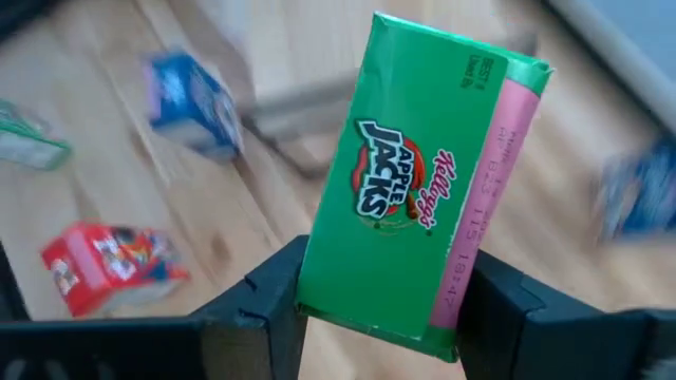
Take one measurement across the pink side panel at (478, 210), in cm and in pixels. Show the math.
Physical size ~ 5.4 cm
Edge pixels: (436, 326), (523, 86)
Size in pixels = sqrt((523 - 436)**2 + (326 - 86)**2) = 255 px
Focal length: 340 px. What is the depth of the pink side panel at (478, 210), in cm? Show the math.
Distance = focal length * physical size / size in pixels = 340 * 5.4 / 255 = 7.2 cm
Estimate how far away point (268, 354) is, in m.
0.06
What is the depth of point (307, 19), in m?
0.29
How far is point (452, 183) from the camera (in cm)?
7.2
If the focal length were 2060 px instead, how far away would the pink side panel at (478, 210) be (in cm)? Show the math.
Distance = focal length * physical size / size in pixels = 2060 * 5.4 / 255 = 43.6 cm
